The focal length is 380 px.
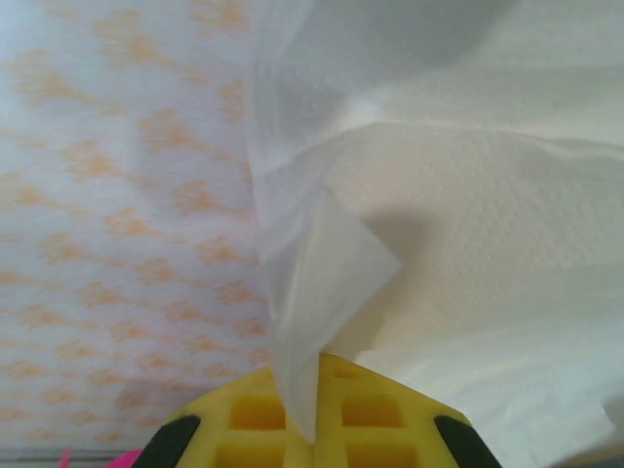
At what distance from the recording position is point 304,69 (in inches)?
14.40

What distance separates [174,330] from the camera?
0.64 metres

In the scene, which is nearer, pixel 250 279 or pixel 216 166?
pixel 216 166

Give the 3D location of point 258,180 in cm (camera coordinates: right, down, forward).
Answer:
(-7.2, -6.3, 48.3)

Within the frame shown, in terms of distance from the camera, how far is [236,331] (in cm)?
67.2

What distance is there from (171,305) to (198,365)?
174 mm

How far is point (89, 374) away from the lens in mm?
664

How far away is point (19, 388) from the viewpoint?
64.7cm

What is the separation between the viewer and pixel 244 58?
39.2 centimetres

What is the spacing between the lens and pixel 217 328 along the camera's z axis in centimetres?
65.4

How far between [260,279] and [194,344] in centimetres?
19.1

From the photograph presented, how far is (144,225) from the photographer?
1.624 feet

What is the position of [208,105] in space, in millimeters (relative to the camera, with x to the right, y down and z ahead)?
(-118, -136, 414)

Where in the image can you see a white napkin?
(439, 195)

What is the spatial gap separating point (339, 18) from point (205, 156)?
0.21 meters

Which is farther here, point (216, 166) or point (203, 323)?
point (203, 323)

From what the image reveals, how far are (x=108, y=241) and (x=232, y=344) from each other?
0.30 m

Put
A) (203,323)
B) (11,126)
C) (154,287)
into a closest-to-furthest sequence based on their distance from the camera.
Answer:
(11,126), (154,287), (203,323)
